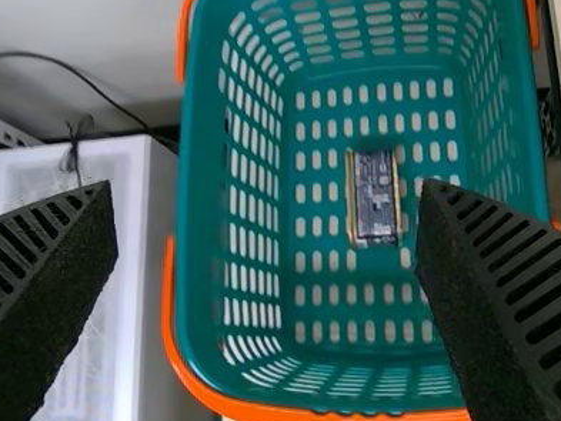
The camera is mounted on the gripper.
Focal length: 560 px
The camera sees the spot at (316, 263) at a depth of 0.60 meters.
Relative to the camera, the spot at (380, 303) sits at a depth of 0.57 meters.
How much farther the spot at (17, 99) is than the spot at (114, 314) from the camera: 0.33 meters.
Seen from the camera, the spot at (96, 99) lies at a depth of 1.05 meters.
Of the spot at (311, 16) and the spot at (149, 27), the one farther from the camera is the spot at (149, 27).
